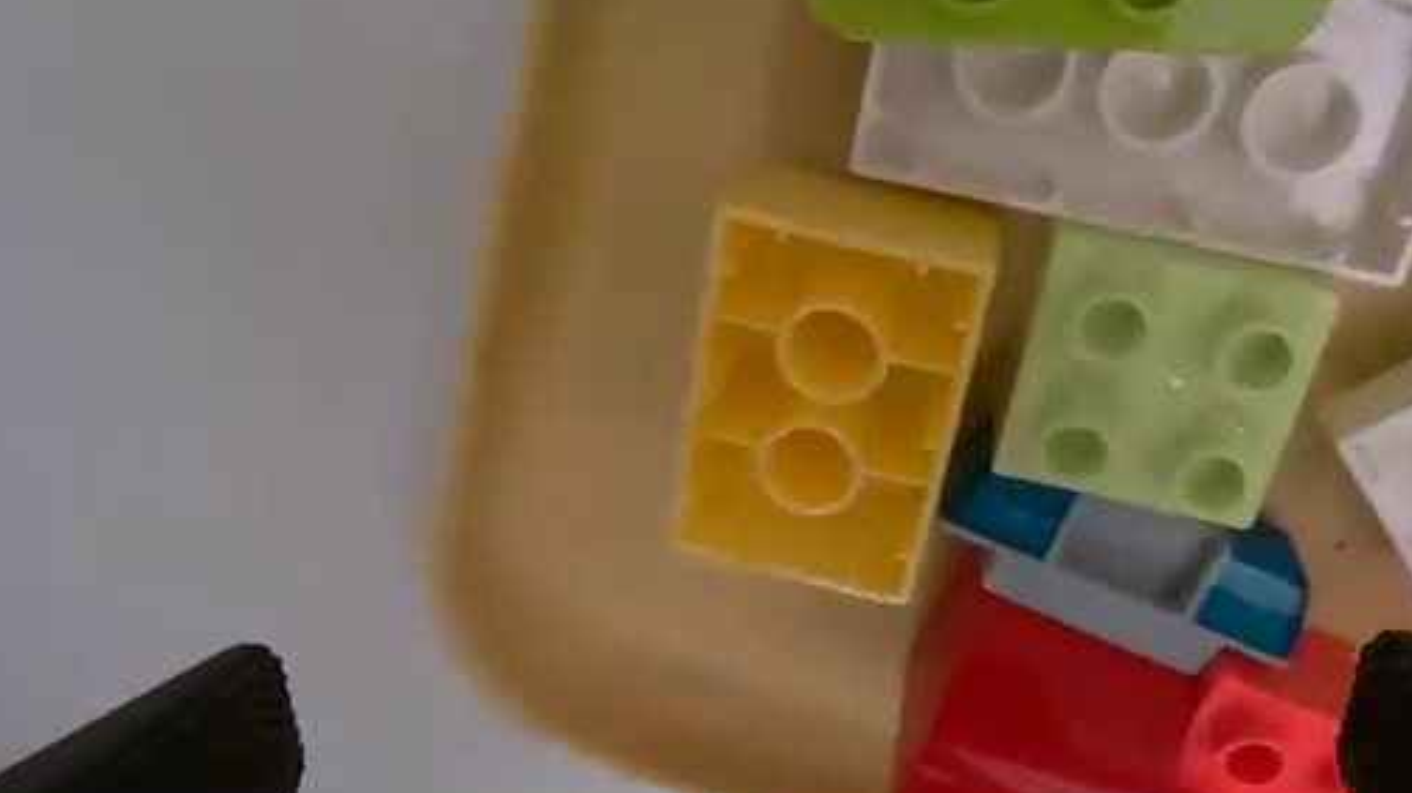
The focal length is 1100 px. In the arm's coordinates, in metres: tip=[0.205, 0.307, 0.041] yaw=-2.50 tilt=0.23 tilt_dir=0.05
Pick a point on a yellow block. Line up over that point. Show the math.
Yellow block: at (836, 383)
Going straight down, the gripper lands at: (897, 446)
Offset right in the picture ≈ -0.008 m
Offset up in the picture ≈ 0.009 m
Picture right, in the arm's axes = (cos(yaw), sin(yaw)) = (cos(-2.50), sin(-2.50)) = (-0.801, -0.598)
Picture up, in the arm's axes = (-sin(yaw), cos(yaw)) = (0.598, -0.801)
Move = offset right × picture right + offset up × picture up = -0.008 × (-0.801, -0.598) + 0.009 × (0.598, -0.801) = (0.012, -0.002) m
Target = tip + move = (0.205, 0.307) + (0.012, -0.002) = (0.217, 0.305) m
Length of the move = √(0.012² + (-0.002)²) = 0.012 m
Lined up before the move (within 0.02 m)? 0.012 < 0.02, so yes
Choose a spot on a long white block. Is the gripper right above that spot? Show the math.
Long white block: at (1177, 127)
Going straight down, the gripper lands at: (897, 446)
Offset right in the picture ≈ 0.032 m
Offset up in the picture ≈ 0.041 m
Picture right, in the arm's axes = (cos(yaw), sin(yaw)) = (cos(-2.50), sin(-2.50)) = (-0.801, -0.598)
Picture up, in the arm's axes = (-sin(yaw), cos(yaw)) = (0.598, -0.801)
Move = offset right × picture right + offset up × picture up = 0.032 × (-0.801, -0.598) + 0.041 × (0.598, -0.801) = (-0.001, -0.052) m
Target = tip + move = (0.205, 0.307) + (-0.001, -0.052) = (0.204, 0.255) m
Length of the move = √((-0.001)² + (-0.052)²) = 0.052 m
Lined up (within 0.02 m)? 0.052 ≥ 0.02, so no
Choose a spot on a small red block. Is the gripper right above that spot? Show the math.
Small red block: at (1264, 777)
Going straight down, the gripper lands at: (897, 446)
Offset right in the picture ≈ 0.052 m
Offset up in the picture ≈ -0.050 m
Picture right, in the arm's axes = (cos(yaw), sin(yaw)) = (cos(-2.50), sin(-2.50)) = (-0.801, -0.598)
Picture up, in the arm's axes = (-sin(yaw), cos(yaw)) = (0.598, -0.801)
Move = offset right × picture right + offset up × picture up = 0.052 × (-0.801, -0.598) + (-0.050) × (0.598, -0.801) = (-0.072, 0.009) m
Target = tip + move = (0.205, 0.307) + (-0.072, 0.009) = (0.133, 0.316) m
Length of the move = √((-0.072)² + 0.009²) = 0.073 m
Lined up (within 0.02 m)? 0.073 ≥ 0.02, so no
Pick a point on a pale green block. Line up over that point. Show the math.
Pale green block: at (1171, 372)
Going straight down, the gripper lands at: (897, 446)
Offset right in the picture ≈ 0.033 m
Offset up in the picture ≈ 0.011 m
Picture right, in the arm's axes = (cos(yaw), sin(yaw)) = (cos(-2.50), sin(-2.50)) = (-0.801, -0.598)
Picture up, in the arm's axes = (-sin(yaw), cos(yaw)) = (0.598, -0.801)
Move = offset right × picture right + offset up × picture up = 0.033 × (-0.801, -0.598) + 0.011 × (0.598, -0.801) = (-0.020, -0.029) m
Target = tip + move = (0.205, 0.307) + (-0.020, -0.029) = (0.185, 0.278) m
Length of the move = √((-0.020)² + (-0.029)²) = 0.035 m
Lined up before the move (within 0.02 m)? 0.035 ≥ 0.02, so no
